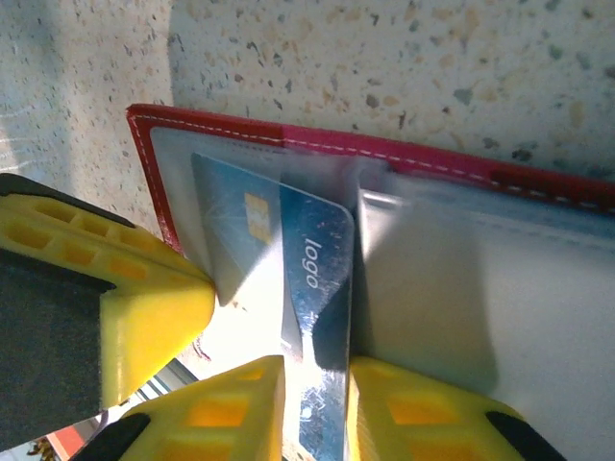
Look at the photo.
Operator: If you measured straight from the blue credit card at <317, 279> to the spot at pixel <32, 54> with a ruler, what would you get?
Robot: about 176 mm
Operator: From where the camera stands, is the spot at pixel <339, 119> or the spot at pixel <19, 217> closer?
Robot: the spot at pixel <339, 119>
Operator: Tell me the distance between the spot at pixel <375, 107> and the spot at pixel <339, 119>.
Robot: about 9 mm
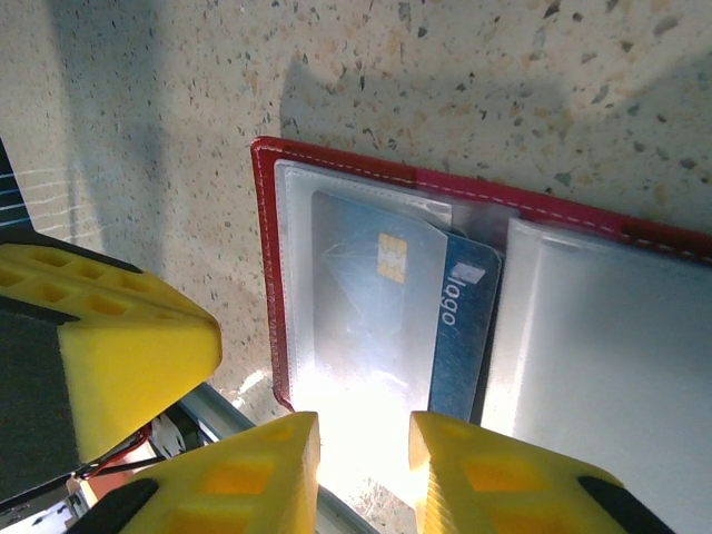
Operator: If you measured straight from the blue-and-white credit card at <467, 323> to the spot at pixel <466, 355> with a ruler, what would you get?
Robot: about 8 mm
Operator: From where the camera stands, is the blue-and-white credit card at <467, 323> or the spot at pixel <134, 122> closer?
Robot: the blue-and-white credit card at <467, 323>
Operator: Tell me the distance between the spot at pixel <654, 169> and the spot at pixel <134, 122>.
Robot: about 207 mm
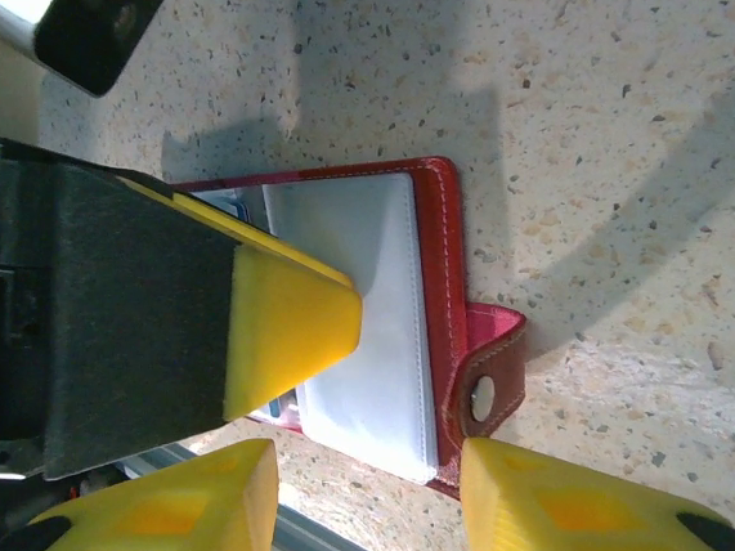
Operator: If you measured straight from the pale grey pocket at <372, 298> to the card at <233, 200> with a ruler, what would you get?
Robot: about 73 mm
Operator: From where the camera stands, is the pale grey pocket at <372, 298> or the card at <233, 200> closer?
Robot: the pale grey pocket
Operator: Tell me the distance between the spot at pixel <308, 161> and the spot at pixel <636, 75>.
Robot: about 99 mm
